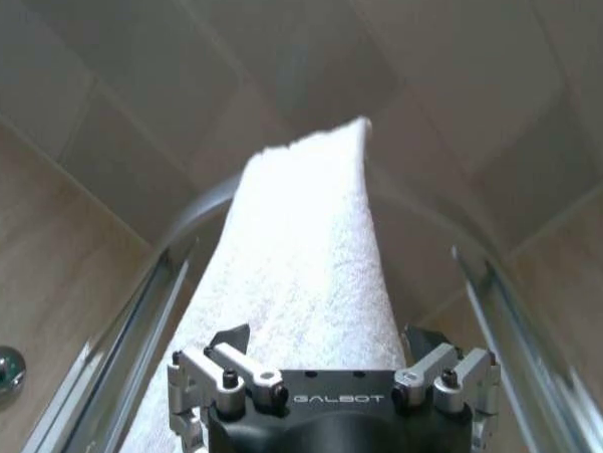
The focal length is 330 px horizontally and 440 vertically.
**Question:** Compute the depth of the spot at pixel x=272, y=182 in camera coordinates.
[1] 93.6 centimetres [2] 387.0 centimetres [3] 190.4 centimetres [4] 46.1 centimetres
**Answer:** [4]

**Question:** What's the z-distance of the spot at pixel x=427, y=127 from the camera?
[1] 89.7 centimetres [2] 41.8 centimetres
**Answer:** [1]

**Question:** Range to the spot at pixel x=511, y=44?
[1] 41.8 centimetres [2] 79.2 centimetres
**Answer:** [2]

**Question:** Distance, the spot at pixel x=547, y=203 to the spot at pixel x=272, y=182?
[1] 94.4 centimetres [2] 372.0 centimetres [3] 187.4 centimetres [4] 47.6 centimetres
**Answer:** [1]

**Question:** Is the spot at pixel x=176, y=283 out past 140 centimetres from the camera?
[1] Yes [2] No
**Answer:** [2]

